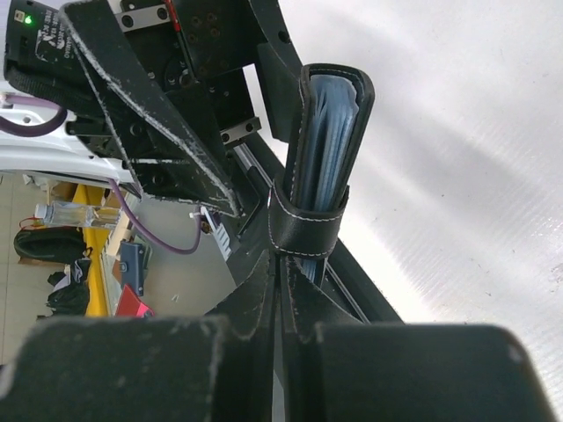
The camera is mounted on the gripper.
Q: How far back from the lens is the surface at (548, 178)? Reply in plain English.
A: Relative to the camera, the surface at (548, 178) sits at a depth of 23.5 cm.
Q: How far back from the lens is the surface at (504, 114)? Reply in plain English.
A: Relative to the camera, the surface at (504, 114) sits at a depth of 26.0 cm.
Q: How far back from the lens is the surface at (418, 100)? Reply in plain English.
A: Relative to the camera, the surface at (418, 100) sits at a depth of 31.4 cm.
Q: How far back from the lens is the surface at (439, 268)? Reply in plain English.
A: Relative to the camera, the surface at (439, 268) sits at a depth of 28.2 cm.
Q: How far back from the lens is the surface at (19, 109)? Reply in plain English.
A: Relative to the camera, the surface at (19, 109) sits at a depth of 29.5 cm.
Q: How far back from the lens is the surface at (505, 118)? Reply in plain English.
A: Relative to the camera, the surface at (505, 118) sits at a depth of 25.9 cm.
